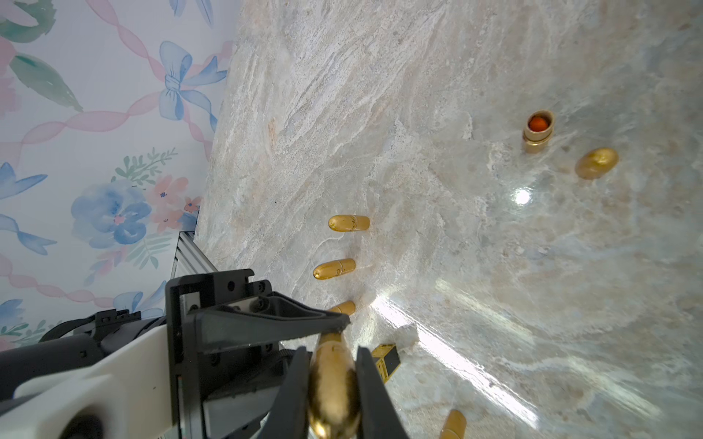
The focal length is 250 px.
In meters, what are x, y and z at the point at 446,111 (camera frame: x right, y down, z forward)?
(0.121, -0.112, 0.269)

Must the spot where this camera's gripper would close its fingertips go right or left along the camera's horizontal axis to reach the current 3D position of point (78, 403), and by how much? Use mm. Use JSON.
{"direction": "left", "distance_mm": 89}

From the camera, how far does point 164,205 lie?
615 mm

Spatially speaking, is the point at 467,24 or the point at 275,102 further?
the point at 275,102

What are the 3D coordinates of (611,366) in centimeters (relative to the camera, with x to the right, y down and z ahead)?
(22.0, 10.9, 19.6)

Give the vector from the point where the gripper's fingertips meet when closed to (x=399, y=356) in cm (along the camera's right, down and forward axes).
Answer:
(7.6, 10.5, 20.3)

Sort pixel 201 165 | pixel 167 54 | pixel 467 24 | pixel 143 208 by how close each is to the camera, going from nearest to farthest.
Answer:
pixel 467 24 → pixel 167 54 → pixel 143 208 → pixel 201 165

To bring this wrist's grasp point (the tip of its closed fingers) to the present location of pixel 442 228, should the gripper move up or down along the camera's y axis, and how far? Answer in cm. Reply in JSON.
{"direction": "up", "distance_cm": 4.1}

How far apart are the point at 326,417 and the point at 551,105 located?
28.6cm

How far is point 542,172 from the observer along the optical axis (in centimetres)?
22.2

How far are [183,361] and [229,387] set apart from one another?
0.029 m

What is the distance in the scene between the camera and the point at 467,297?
256mm

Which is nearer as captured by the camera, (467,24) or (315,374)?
(315,374)

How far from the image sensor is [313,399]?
0.071 m

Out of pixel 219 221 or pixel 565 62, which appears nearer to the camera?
pixel 565 62

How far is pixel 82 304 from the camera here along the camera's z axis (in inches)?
22.31

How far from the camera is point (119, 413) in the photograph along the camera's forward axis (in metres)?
0.098

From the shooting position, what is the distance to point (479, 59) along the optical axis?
0.824 feet

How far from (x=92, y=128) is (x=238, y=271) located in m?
0.520

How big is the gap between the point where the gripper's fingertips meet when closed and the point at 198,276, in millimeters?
110

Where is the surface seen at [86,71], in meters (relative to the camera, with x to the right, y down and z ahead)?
(-0.438, -0.244, 0.430)

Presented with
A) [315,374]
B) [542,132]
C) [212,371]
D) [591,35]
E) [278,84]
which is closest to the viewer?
[315,374]

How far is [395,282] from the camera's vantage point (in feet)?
0.993

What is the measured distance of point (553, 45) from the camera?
0.218 metres

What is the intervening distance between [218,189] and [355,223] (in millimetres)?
393

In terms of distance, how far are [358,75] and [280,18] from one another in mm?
213

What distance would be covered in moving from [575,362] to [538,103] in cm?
21.3
